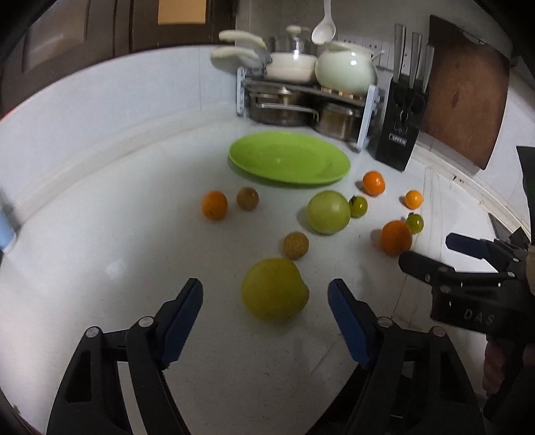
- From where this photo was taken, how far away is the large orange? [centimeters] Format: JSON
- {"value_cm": 19.3}
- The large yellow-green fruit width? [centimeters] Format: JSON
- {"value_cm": 4.6}
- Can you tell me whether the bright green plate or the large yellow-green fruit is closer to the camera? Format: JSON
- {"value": "large yellow-green fruit"}
